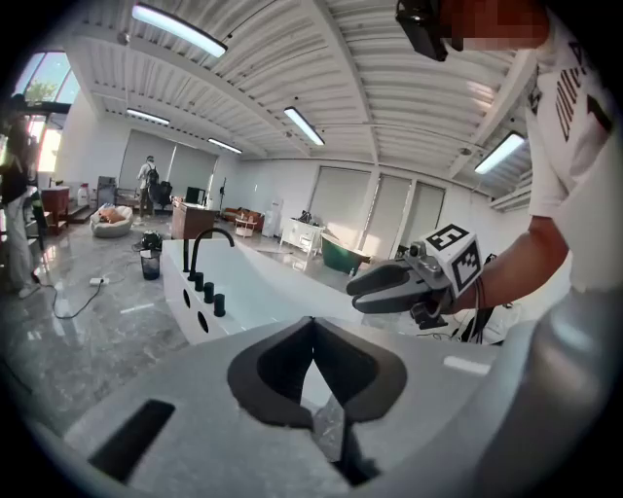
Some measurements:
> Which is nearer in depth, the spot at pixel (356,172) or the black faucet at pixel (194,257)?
the black faucet at pixel (194,257)
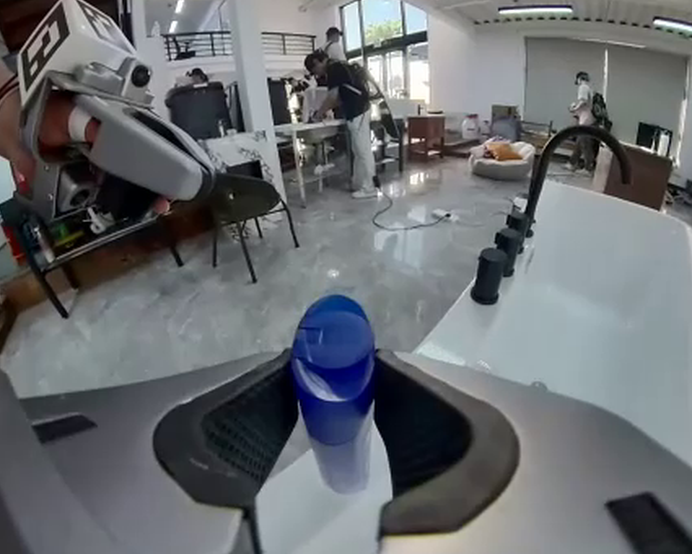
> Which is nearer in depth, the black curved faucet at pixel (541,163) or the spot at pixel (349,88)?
the black curved faucet at pixel (541,163)
